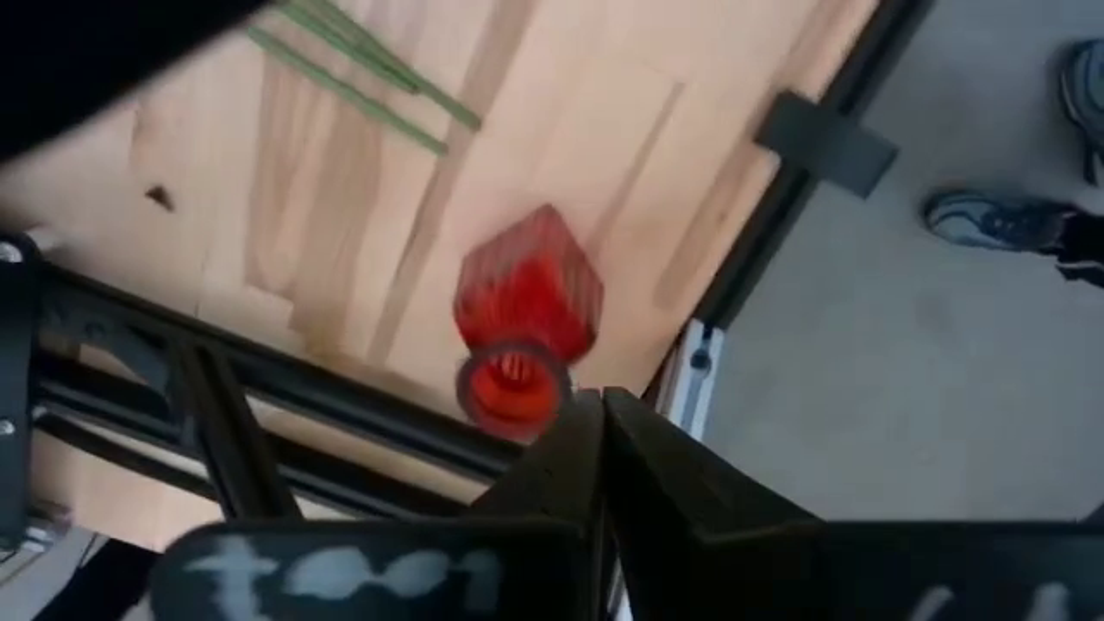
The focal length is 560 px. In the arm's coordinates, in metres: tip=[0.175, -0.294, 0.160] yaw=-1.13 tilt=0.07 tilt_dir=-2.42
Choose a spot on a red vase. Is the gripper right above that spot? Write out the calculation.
Red vase: at (525, 311)
Where the gripper would land: (571, 212)
Gap right in the image ≈ -0.019 m
Gap up in the image ≈ -0.017 m
Image right, in the arm's axes = (cos(yaw), sin(yaw)) = (cos(-1.13), sin(-1.13)) = (0.427, -0.904)
Image up, in the arm's axes = (-sin(yaw), cos(yaw)) = (0.904, 0.427)
Move = gap right × image right + gap up × image up = -0.019 × (0.427, -0.904) + (-0.017) × (0.904, 0.427) = (-0.023, 0.010) m
New position = tip + move = (0.175, -0.294) + (-0.023, 0.010) = (0.152, -0.284) m
Length of the move = √((-0.023)² + 0.010²) = 0.025 m
Lined up (within 0.02 m)? 0.025 ≥ 0.02, so no
